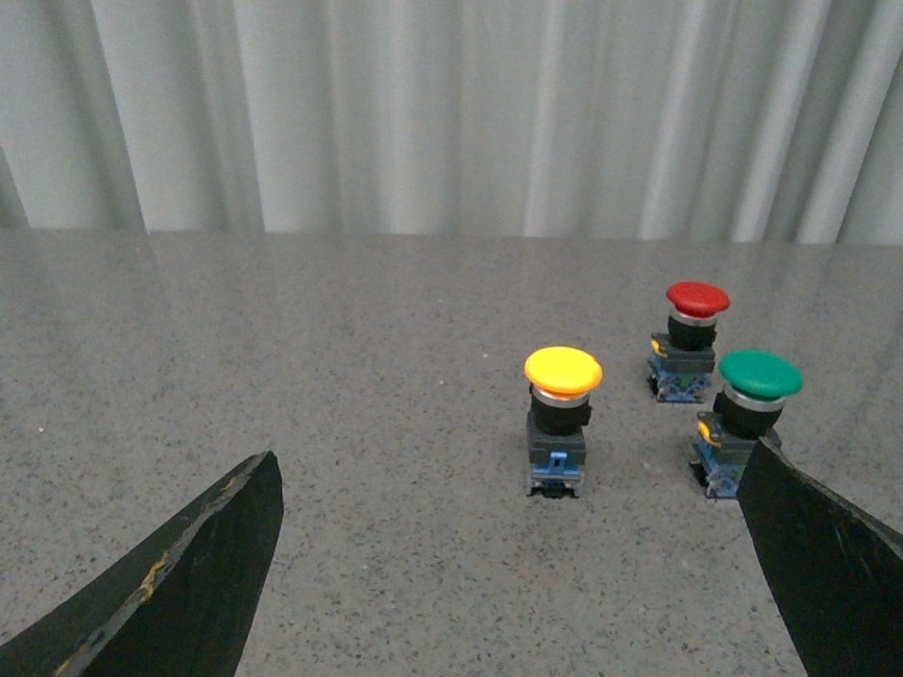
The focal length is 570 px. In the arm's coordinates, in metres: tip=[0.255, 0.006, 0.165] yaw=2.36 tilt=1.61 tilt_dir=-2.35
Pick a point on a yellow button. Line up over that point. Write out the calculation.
Yellow button: pixel (562, 408)
Where the gripper would land: below the picture
Offset right in the picture ~ 0.047 m
Offset up in the picture ~ 0.150 m
Picture right, in the arm's axes = (cos(yaw), sin(yaw)) = (cos(2.36), sin(2.36)) = (-0.710, 0.704)
Picture up, in the arm's axes = (-sin(yaw), cos(yaw)) = (-0.704, -0.710)
Move = offset right * picture right + offset up * picture up = 0.047 * (-0.710, 0.704) + 0.150 * (-0.704, -0.710) = (-0.139, -0.073) m
Goal = tip + move = (0.255, 0.006) + (-0.139, -0.073) = (0.116, -0.067) m
Distance to move = sqrt((-0.139)**2 + (-0.073)**2) = 0.157 m
Lined up to begin with (within 0.02 m)? 0.157 >= 0.02, so no
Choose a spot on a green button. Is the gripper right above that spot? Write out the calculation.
Green button: pixel (758, 402)
Where the gripper would land: below the picture
Offset right in the picture ~ 0.143 m
Offset up in the picture ~ 0.147 m
Picture right, in the arm's axes = (cos(yaw), sin(yaw)) = (cos(2.36), sin(2.36)) = (-0.710, 0.704)
Picture up, in the arm's axes = (-sin(yaw), cos(yaw)) = (-0.704, -0.710)
Move = offset right * picture right + offset up * picture up = 0.143 * (-0.710, 0.704) + 0.147 * (-0.704, -0.710) = (-0.205, -0.004) m
Goal = tip + move = (0.255, 0.006) + (-0.205, -0.004) = (0.050, 0.002) m
Distance to move = sqrt((-0.205)**2 + (-0.004)**2) = 0.205 m
Lined up (within 0.02 m)? 0.205 >= 0.02, so no
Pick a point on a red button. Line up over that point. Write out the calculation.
Red button: pixel (696, 327)
Where the gripper would land: below the picture
Offset right in the picture ~ 0.147 m
Offset up in the picture ~ 0.238 m
Picture right, in the arm's axes = (cos(yaw), sin(yaw)) = (cos(2.36), sin(2.36)) = (-0.710, 0.704)
Picture up, in the arm's axes = (-sin(yaw), cos(yaw)) = (-0.704, -0.710)
Move = offset right * picture right + offset up * picture up = 0.147 * (-0.710, 0.704) + 0.238 * (-0.704, -0.710) = (-0.272, -0.065) m
Goal = tip + move = (0.255, 0.006) + (-0.272, -0.065) = (-0.017, -0.059) m
Distance to move = sqrt((-0.272)**2 + (-0.065)**2) = 0.280 m
Lined up to begin with (within 0.02 m)? 0.280 >= 0.02, so no
